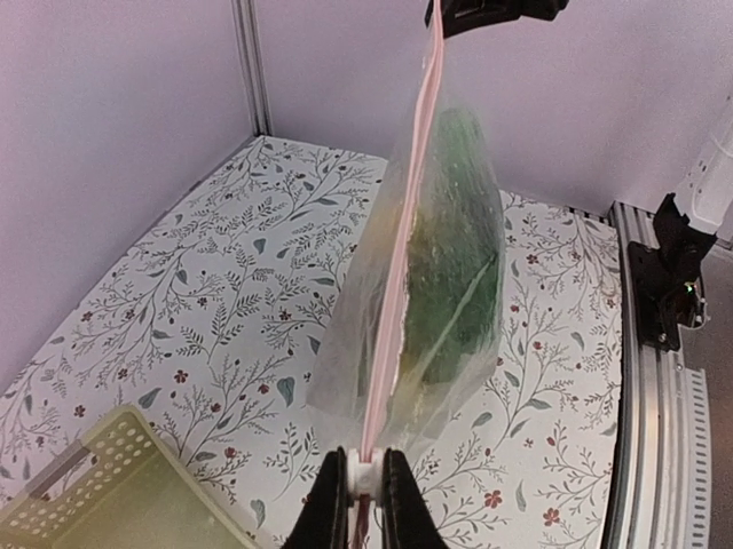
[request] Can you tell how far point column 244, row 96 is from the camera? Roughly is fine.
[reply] Somewhere near 72 centimetres.
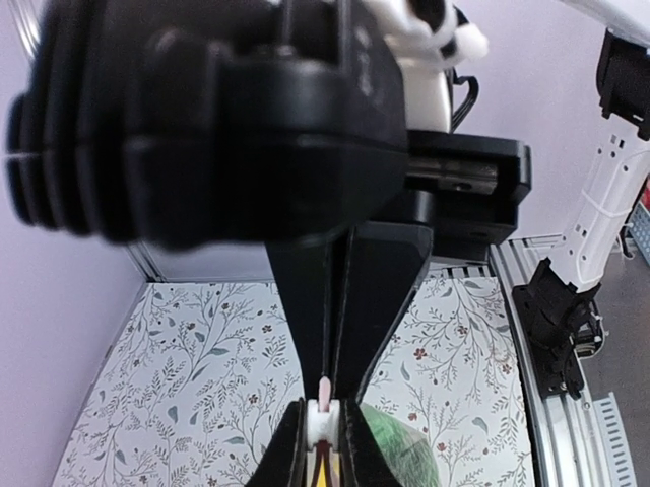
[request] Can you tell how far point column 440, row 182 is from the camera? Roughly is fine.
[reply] Somewhere near 9 centimetres.
